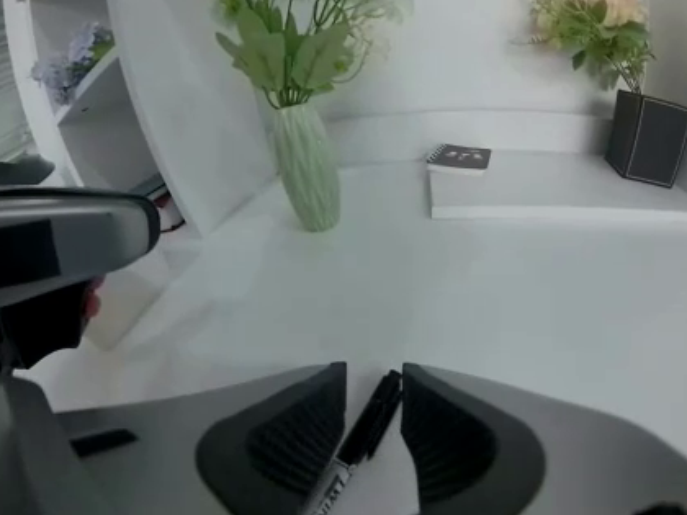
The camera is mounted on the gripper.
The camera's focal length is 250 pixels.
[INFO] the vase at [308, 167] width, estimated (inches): 2.1
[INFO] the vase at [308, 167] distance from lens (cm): 21.2
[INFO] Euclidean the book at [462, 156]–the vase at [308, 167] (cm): 23.1
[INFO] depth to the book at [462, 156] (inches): 13.3
